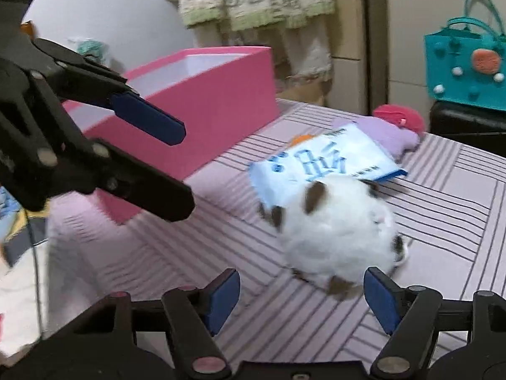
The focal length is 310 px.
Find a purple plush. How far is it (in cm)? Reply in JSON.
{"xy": [394, 140], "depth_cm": 31.9}
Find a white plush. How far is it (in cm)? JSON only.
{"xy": [350, 232], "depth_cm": 17.5}
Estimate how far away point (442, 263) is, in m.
0.222
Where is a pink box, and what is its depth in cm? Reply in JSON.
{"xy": [221, 92], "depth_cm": 35.0}
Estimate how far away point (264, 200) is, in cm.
26.8
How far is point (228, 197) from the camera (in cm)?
31.3
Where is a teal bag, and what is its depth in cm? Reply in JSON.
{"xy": [476, 69], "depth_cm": 66.9}
